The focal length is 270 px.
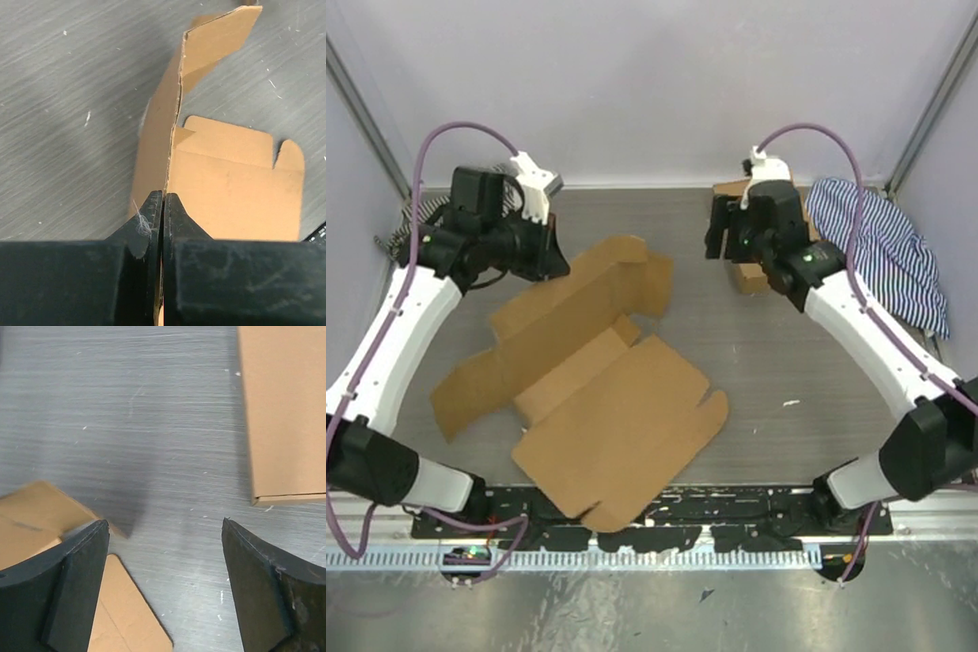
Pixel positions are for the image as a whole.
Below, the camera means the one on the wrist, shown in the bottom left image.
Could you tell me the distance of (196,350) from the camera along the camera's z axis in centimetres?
43.0

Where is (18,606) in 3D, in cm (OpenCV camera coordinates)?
(-3.4, 2.8, 6.2)

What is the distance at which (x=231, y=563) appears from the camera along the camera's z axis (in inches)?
5.04

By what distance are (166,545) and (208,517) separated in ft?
0.238

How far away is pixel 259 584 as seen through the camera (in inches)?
3.48

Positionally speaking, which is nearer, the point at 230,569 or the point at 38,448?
the point at 230,569

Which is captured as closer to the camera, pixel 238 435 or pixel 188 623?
pixel 188 623

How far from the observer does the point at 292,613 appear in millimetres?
66

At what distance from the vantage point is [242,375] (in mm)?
347

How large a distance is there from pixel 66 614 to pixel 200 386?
0.396 meters

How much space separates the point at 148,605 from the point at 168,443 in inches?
9.44

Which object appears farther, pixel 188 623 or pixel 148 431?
pixel 148 431

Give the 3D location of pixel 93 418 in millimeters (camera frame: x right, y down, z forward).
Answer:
(-116, -117, 448)

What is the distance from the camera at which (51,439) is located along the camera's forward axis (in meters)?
0.458

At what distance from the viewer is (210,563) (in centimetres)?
36.8

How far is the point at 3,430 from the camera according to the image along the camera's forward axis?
483mm

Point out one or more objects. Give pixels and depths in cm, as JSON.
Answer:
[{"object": "small box", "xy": [312, 408], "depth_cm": 31.7}]

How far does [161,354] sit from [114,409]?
0.121 metres
